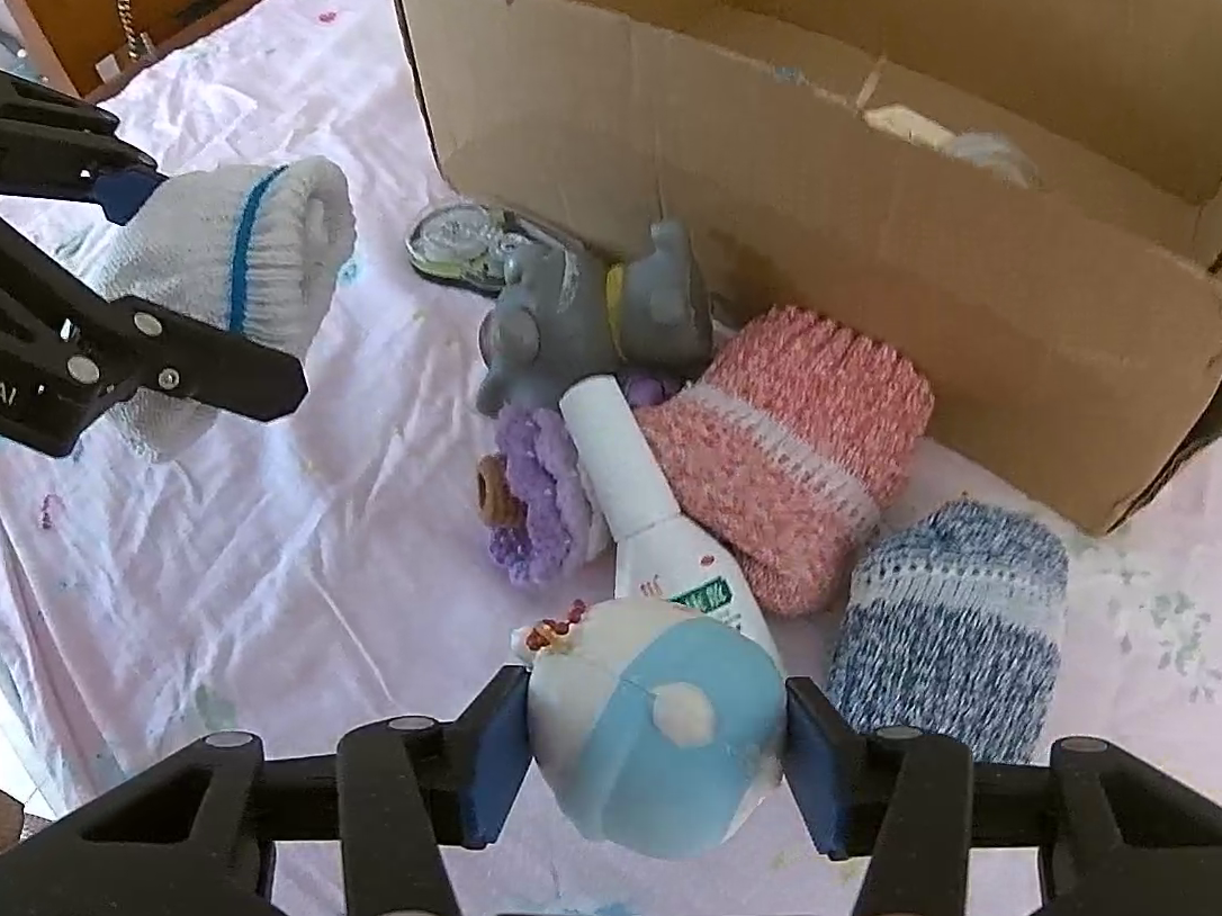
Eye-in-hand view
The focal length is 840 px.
Which side edge, right or left, could the box at (1052, 342) reach with the shorter sideways trip?
Answer: right
Suppose a life-size photo of the cap at (632, 494) is scaled to the real-world size of the box at (1052, 342). Does it get reduced?
Answer: no
Measuring x from the photo's centre, increasing to the right, is the box at (1052, 342)'s horizontal error positive or negative?
Answer: positive
If both were moved onto an empty tray, which would take up less of its surface, the box at (1052, 342) or the cap at (632, 494)?
Answer: the cap
